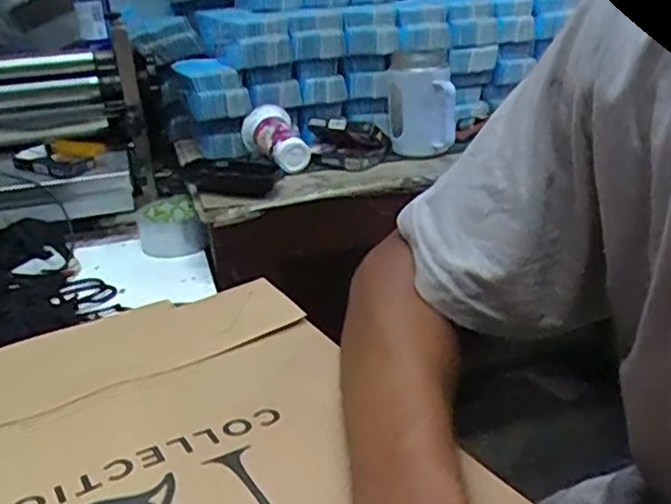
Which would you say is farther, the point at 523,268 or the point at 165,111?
the point at 165,111

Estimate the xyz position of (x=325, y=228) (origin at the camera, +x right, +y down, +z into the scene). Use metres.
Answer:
(-0.012, -0.026, 0.751)

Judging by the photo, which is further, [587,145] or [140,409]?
[140,409]

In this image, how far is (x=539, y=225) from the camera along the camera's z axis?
1.180 ft

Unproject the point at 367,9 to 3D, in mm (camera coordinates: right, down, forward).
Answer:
(48, -362, 1003)

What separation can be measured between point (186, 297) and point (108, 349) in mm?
264

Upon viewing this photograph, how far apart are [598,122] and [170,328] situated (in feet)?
1.16

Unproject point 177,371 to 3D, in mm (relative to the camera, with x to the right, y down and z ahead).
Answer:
(-114, 87, 486)

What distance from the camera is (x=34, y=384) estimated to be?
45.1 cm

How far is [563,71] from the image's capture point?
1.083 ft

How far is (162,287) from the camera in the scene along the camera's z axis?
774mm

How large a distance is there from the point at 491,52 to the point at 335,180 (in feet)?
1.19

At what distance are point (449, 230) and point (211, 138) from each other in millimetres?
570

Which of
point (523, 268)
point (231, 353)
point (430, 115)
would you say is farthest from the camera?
point (430, 115)

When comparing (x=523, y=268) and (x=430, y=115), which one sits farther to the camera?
(x=430, y=115)

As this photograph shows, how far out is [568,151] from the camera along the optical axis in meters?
0.34

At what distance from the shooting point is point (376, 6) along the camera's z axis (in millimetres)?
1034

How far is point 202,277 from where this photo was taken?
78.3 cm

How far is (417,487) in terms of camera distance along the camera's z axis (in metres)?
0.27

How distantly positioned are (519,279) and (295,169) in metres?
0.49

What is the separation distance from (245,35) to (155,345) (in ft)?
1.98

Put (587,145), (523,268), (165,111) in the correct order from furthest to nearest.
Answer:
1. (165,111)
2. (523,268)
3. (587,145)

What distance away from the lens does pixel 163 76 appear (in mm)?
992
